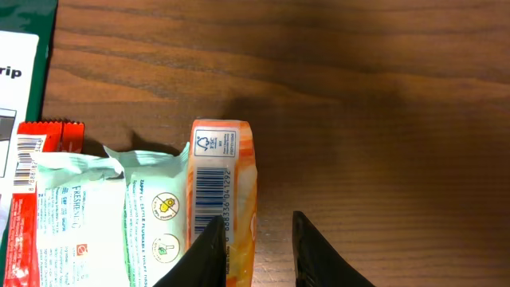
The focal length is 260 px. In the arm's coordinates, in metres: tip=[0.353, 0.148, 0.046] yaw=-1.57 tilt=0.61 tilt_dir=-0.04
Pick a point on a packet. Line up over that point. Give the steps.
Packet: pixel (221, 170)
Going straight down, the gripper lands at: (251, 234)
Offset right in the image ≈ -0.012 m
Offset up in the image ≈ 0.025 m
Image right, in the arm's axes = (cos(yaw), sin(yaw)) = (cos(-1.57), sin(-1.57)) = (0.001, -1.000)
Image up, in the arm's axes = (-sin(yaw), cos(yaw)) = (1.000, 0.001)
Move = offset right × image right + offset up × image up = -0.012 × (0.001, -1.000) + 0.025 × (1.000, 0.001) = (0.025, 0.012) m
Goal = tip + move = (0.353, 0.148) + (0.025, 0.012) = (0.378, 0.160) m
Length of the move = √(0.025² + 0.012²) = 0.028 m
Already lined up (within 0.02 m)? 0.028 ≥ 0.02, so no
